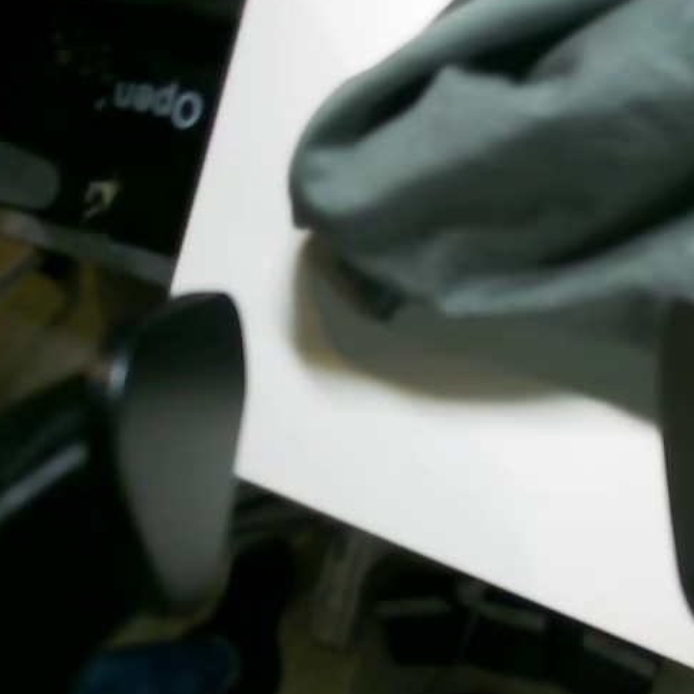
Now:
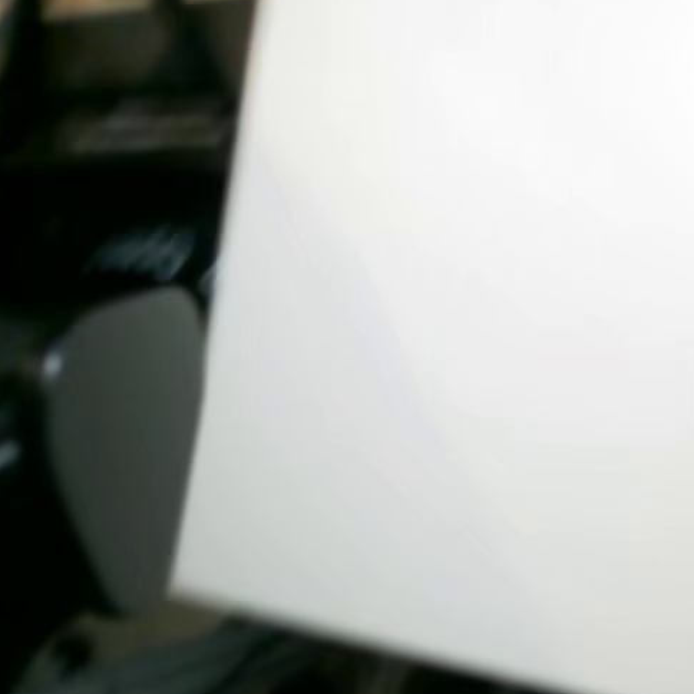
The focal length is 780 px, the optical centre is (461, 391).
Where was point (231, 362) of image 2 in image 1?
[219, 208]
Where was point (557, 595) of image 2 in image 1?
[524, 503]
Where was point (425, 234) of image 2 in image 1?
hidden
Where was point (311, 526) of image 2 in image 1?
[281, 395]
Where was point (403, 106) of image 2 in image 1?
out of view
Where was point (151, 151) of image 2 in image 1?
out of view
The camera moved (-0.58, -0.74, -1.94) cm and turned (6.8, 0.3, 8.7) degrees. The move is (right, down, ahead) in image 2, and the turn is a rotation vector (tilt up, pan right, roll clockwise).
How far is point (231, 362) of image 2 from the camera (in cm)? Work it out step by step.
Match in image 1: (219, 208)
Lens distortion: small
Corrected for the turn = (219, 208) rotated by (-6.8, -0.3, -8.7) degrees = (201, 341)
Shift in x = 201 - 231 = -30 px
Pixels from centre = 201 - 461 = -260 px
Depth = (focal length * move right - pixels from centre * move ahead) / shift = (780 * (-0.58) - (-260) * (-1.94)) / (-30) = (-452.4 - 504.4) / (-30) = -956.8 / (-30) = 31.9 cm
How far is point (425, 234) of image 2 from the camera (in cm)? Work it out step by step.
Match in image 1: hidden, so can't triangulate
Depth by eye ≈ 30.0 cm
